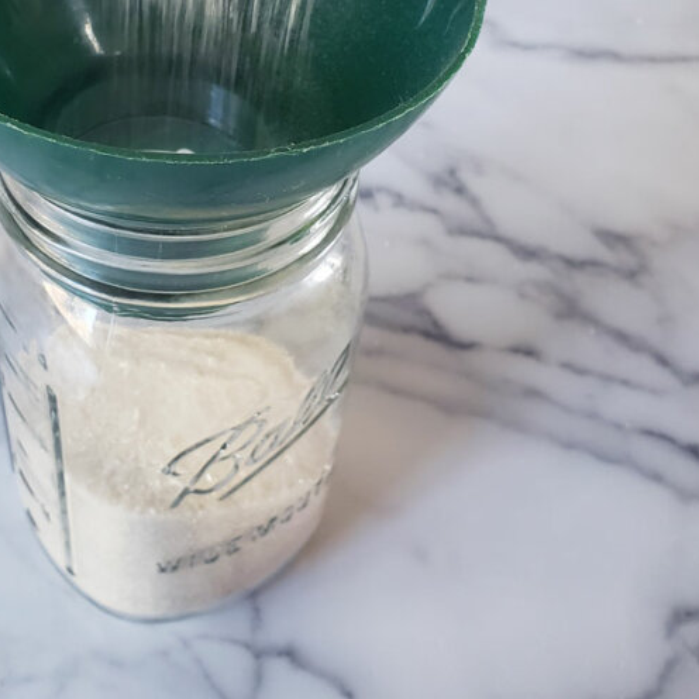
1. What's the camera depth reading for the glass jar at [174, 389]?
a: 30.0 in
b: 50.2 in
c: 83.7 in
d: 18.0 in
d
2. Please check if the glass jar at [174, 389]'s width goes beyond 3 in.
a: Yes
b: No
a
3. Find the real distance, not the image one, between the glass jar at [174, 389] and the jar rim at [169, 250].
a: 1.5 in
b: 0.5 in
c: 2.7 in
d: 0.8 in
c
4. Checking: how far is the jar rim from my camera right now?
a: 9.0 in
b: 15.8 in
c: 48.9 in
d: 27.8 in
b
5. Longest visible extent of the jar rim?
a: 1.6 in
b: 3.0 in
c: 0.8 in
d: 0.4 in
b
